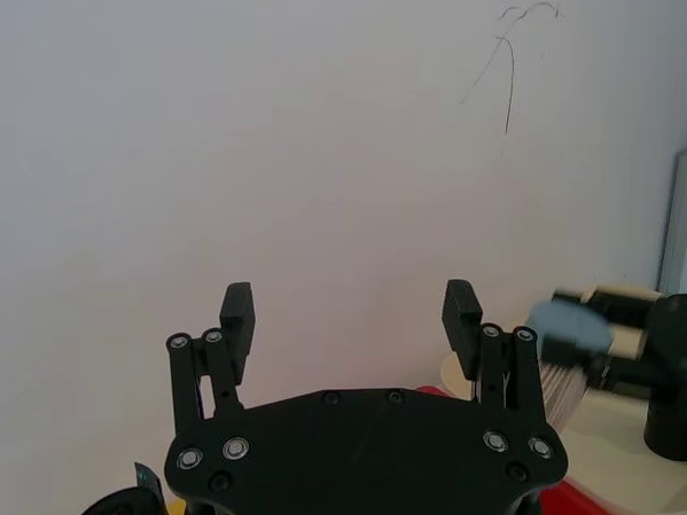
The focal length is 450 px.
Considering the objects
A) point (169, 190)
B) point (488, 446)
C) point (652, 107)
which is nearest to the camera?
point (488, 446)

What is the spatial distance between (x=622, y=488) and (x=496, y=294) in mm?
275

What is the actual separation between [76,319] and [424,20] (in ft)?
1.42

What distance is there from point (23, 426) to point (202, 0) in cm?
37.3

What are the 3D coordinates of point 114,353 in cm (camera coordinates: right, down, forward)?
(-19.9, 8.3, 39.0)

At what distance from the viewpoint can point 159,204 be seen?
14.89 inches

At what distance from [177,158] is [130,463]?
0.29 metres

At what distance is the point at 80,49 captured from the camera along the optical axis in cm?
32.3

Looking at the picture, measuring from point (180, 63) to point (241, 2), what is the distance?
0.07m

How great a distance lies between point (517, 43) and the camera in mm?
535

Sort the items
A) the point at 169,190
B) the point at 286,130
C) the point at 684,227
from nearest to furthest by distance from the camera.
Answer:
the point at 169,190
the point at 286,130
the point at 684,227

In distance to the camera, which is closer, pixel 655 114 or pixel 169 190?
pixel 169 190

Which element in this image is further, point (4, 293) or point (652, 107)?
point (652, 107)

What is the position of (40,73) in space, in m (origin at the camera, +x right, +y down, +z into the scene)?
(-0.212, -0.129, 0.315)

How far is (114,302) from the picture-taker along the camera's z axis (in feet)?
1.25

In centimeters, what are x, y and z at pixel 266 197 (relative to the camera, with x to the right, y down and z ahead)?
(-7.2, -5.6, 42.5)

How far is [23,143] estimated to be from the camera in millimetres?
320

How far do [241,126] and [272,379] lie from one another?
25.8 centimetres

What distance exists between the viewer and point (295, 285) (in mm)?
464

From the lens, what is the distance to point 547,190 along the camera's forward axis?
24.97 inches

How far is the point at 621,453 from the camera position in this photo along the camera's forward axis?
45.4 centimetres

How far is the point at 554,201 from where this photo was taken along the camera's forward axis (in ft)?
2.13

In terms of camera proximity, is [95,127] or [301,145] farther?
[301,145]
